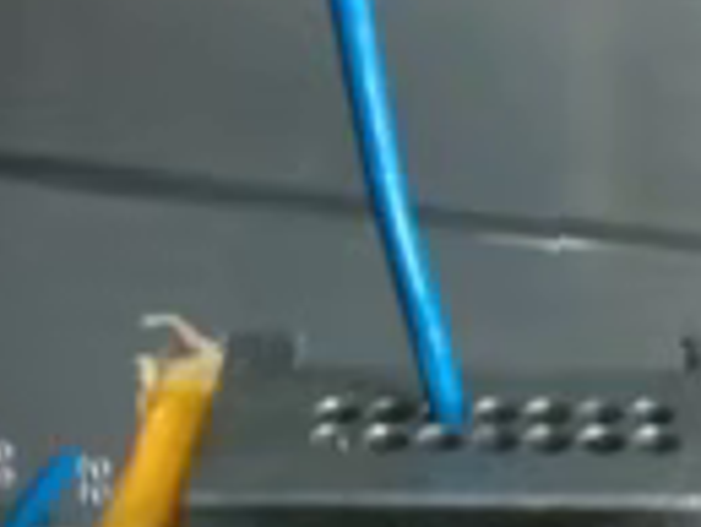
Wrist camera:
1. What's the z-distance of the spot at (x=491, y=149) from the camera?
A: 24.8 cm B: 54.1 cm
A: 24.8 cm
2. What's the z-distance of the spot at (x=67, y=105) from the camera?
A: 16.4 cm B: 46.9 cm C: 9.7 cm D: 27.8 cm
D: 27.8 cm
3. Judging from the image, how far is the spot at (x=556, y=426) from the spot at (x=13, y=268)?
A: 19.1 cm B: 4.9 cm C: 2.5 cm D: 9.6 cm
A: 19.1 cm
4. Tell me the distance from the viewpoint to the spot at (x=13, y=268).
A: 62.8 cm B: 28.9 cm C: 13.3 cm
B: 28.9 cm
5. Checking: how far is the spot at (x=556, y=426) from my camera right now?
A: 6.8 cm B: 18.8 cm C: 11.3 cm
C: 11.3 cm
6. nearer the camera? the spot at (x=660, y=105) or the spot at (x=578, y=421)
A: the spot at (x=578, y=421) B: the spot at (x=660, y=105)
A: the spot at (x=578, y=421)
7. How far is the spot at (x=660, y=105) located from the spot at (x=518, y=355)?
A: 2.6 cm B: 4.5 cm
B: 4.5 cm
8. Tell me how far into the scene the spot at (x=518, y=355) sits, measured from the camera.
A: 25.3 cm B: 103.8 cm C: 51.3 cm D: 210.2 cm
A: 25.3 cm
